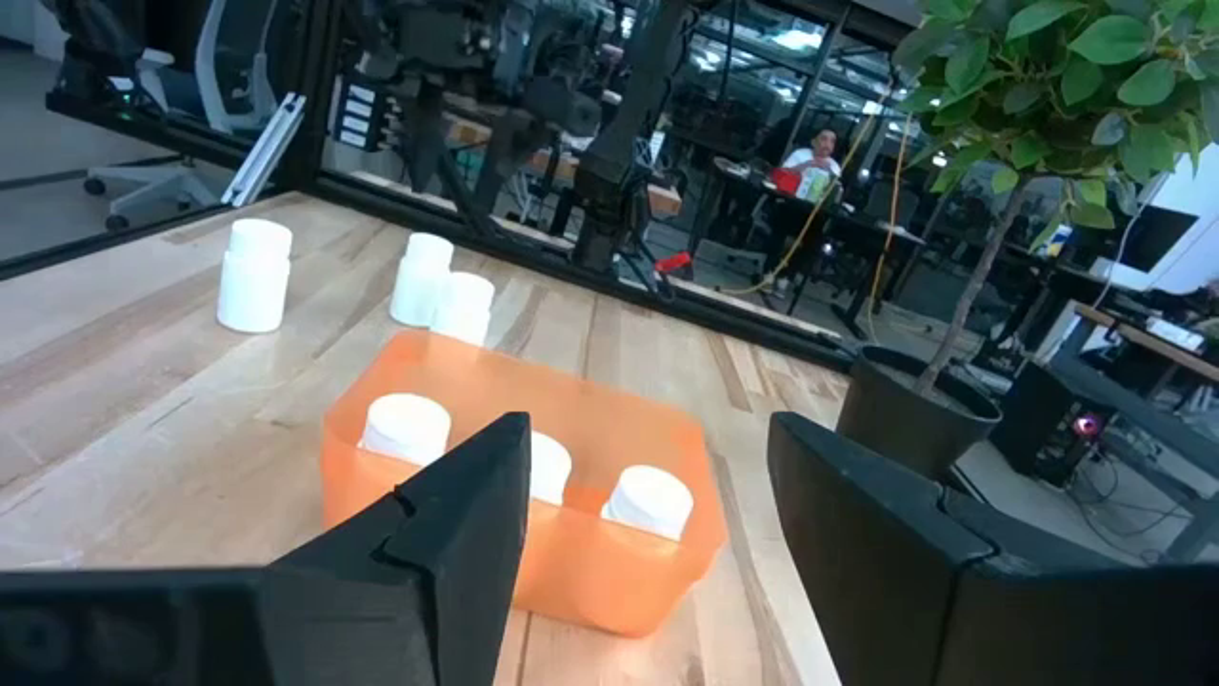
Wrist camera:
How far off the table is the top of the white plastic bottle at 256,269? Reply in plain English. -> Its top is 7.0 cm up.
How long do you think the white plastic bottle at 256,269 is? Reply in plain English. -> I make the white plastic bottle at 256,269 about 7.7 cm.
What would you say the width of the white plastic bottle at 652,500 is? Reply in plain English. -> Around 3.7 cm, I'd say.
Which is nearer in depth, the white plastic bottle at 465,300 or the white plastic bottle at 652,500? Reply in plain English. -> The white plastic bottle at 652,500 sits closer.
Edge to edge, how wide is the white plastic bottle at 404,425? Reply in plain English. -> That'd be about 3.4 cm.
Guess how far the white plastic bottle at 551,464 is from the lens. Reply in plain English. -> Maybe 28.6 cm.
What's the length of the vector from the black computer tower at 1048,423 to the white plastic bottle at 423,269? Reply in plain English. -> It's about 370.5 cm.
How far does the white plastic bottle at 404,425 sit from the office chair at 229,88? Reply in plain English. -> Estimated: 275.5 cm.
